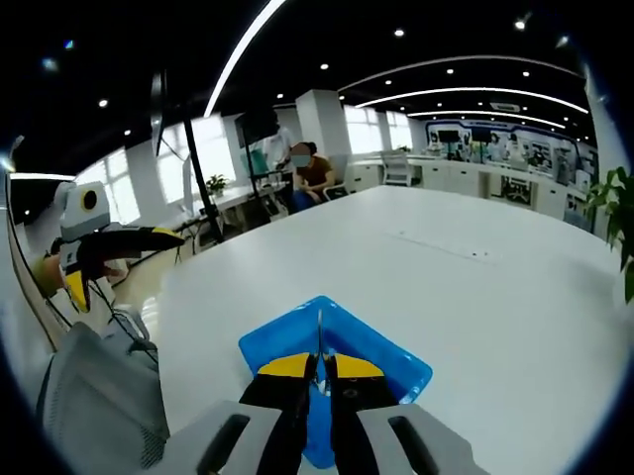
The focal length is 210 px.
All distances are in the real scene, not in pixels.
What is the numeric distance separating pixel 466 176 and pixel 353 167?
5.906 feet

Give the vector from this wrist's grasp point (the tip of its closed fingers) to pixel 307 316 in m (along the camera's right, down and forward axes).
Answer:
(-0.019, 0.018, 0.127)

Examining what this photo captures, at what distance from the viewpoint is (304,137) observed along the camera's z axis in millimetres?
3917

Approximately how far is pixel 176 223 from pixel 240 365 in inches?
28.01

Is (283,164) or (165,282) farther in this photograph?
(283,164)

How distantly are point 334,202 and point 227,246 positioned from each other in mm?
497

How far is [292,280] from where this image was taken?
0.401 m

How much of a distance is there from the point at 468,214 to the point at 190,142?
1.097 m

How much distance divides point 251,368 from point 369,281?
24.5 centimetres

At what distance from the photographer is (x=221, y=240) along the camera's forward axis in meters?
0.877

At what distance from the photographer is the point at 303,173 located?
209.1 cm

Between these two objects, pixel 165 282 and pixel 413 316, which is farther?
pixel 165 282

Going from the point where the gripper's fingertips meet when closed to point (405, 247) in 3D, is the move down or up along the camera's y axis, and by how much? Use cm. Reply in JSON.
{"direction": "up", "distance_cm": 7.1}

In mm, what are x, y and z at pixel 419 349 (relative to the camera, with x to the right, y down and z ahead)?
(120, 118, 212)

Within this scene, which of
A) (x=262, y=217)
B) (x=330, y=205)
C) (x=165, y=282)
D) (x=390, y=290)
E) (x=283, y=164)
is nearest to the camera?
(x=390, y=290)

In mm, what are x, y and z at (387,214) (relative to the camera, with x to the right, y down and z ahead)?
(224, -124, 658)

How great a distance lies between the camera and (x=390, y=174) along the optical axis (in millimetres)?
2587

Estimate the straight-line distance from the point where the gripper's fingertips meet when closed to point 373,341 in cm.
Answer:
8.7

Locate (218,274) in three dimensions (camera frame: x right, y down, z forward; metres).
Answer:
(-0.251, 0.056, 0.476)

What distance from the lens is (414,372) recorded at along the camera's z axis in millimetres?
148

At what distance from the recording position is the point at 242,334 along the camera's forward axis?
0.934ft

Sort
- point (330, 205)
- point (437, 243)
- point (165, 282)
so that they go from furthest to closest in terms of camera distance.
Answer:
1. point (330, 205)
2. point (165, 282)
3. point (437, 243)

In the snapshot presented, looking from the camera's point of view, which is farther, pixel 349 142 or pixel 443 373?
pixel 349 142

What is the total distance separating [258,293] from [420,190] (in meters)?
0.888

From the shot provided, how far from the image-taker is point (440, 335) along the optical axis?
8.69 inches

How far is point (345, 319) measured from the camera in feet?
0.741

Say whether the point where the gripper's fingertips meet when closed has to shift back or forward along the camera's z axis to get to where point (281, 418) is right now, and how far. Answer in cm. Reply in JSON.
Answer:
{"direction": "back", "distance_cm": 7.7}
